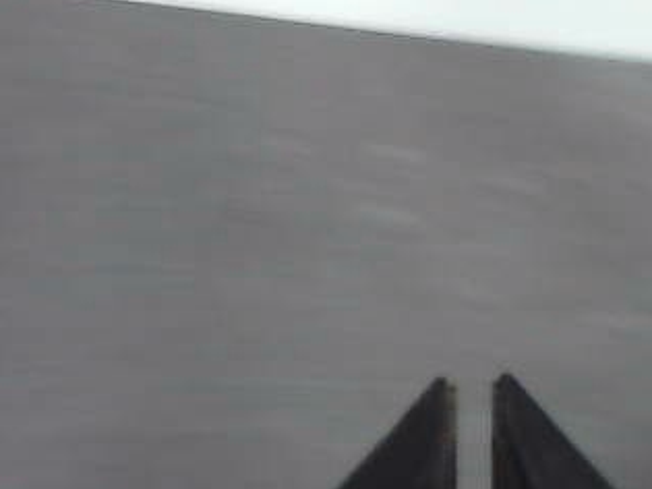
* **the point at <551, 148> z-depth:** 0.632 metres.
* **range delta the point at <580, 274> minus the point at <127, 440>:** 0.130 metres.
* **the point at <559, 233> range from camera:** 0.545 metres.
